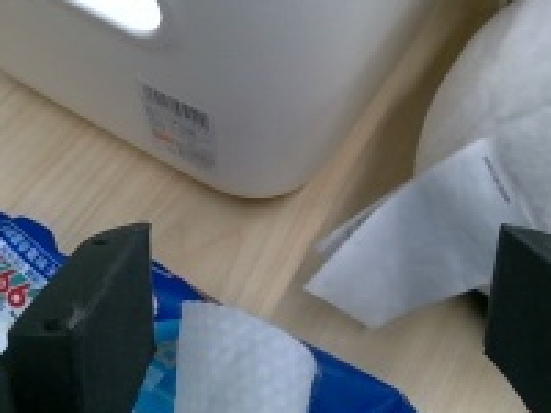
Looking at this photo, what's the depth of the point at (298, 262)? 0.232 meters.
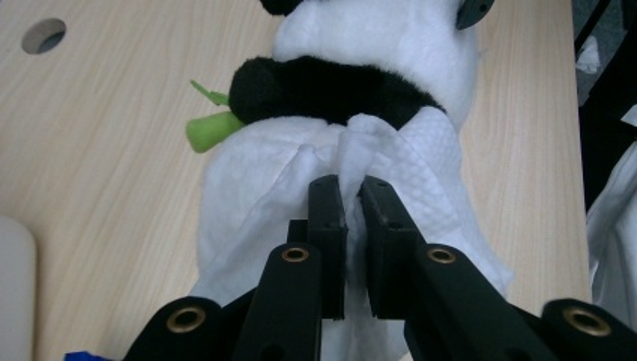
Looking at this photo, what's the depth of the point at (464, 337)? 0.048 meters.
